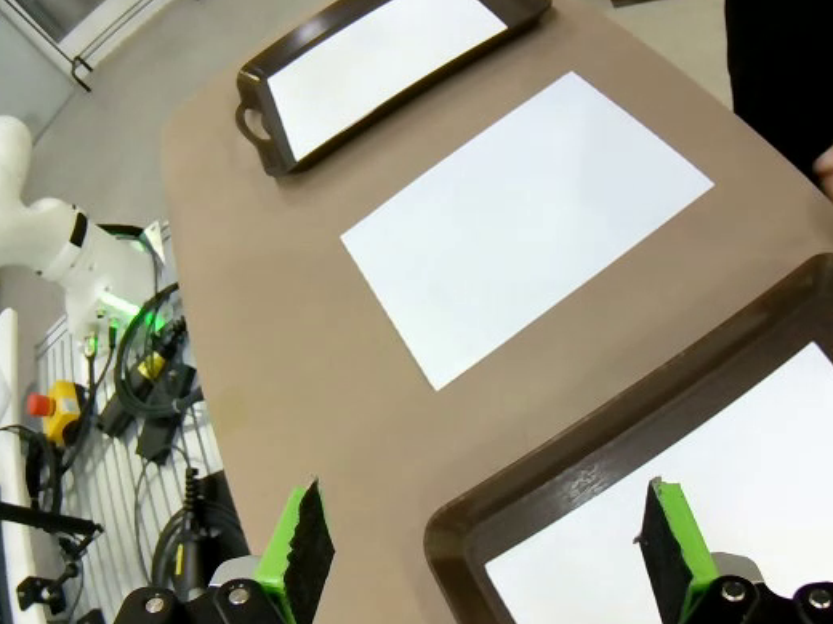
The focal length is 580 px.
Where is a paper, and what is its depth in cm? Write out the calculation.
Location: (566, 184)
Opposite edges: (388, 313), (644, 126)
Size in the image = √((644 − 388)² + (313 − 126)²) = 317 px
Actual size ≈ 30.1 cm
Depth = focal length × actual size ÷ size in the image = 580 × 30.1 ÷ 317 = 55.1 cm
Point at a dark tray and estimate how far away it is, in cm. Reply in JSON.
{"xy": [822, 304], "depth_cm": 39.7}
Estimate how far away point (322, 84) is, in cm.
69.7
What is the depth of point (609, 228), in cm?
48.8
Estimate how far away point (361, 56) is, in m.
0.696
